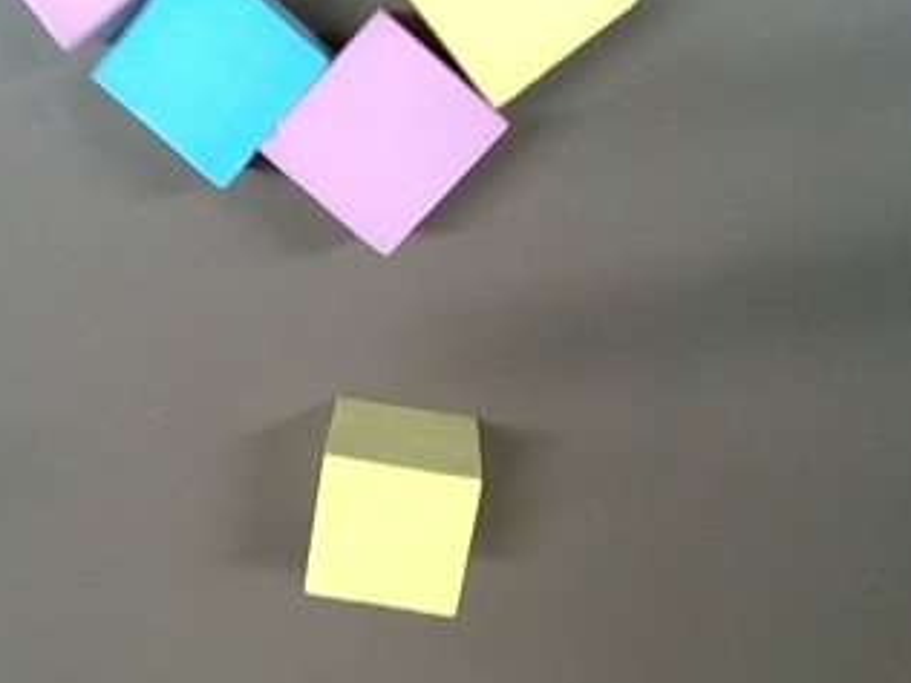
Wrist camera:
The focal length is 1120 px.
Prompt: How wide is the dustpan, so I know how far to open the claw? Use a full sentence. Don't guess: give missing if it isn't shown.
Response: missing

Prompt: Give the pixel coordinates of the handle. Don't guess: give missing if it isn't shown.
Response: missing

Prompt: Where in the image can you see the lone yellow block? Don't guess: give missing if it isn't shown.
Response: 399,508

